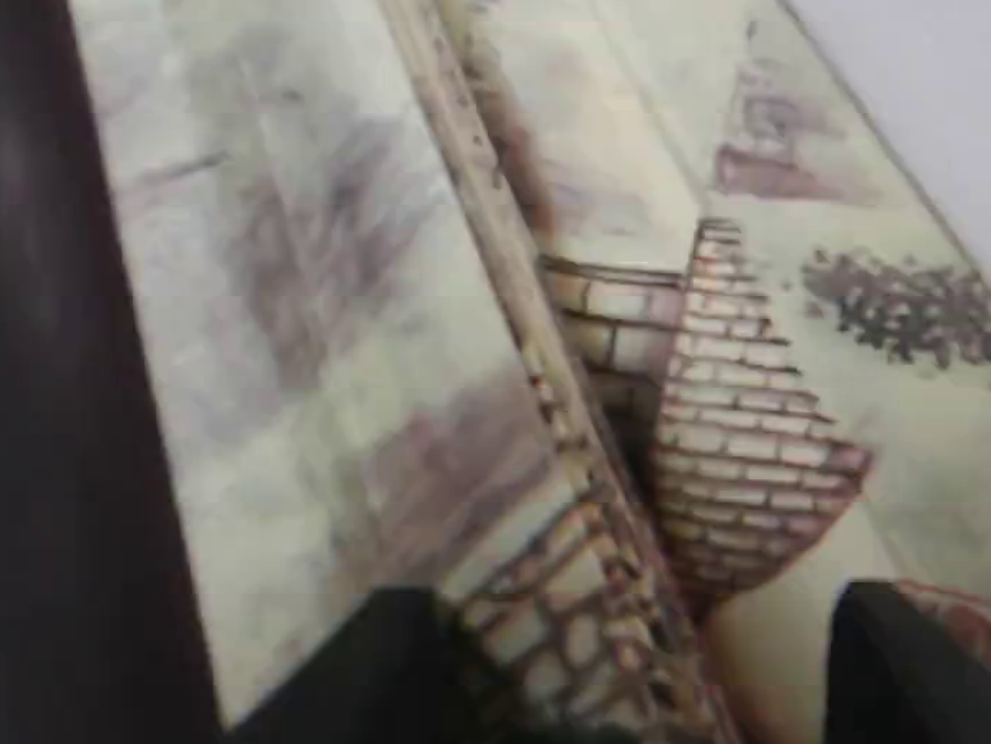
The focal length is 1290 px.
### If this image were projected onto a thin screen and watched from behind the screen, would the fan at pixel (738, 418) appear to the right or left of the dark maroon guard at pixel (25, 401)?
Left

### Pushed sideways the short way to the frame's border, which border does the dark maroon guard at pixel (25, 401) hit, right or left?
Left

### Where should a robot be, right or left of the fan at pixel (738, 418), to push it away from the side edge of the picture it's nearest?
Right

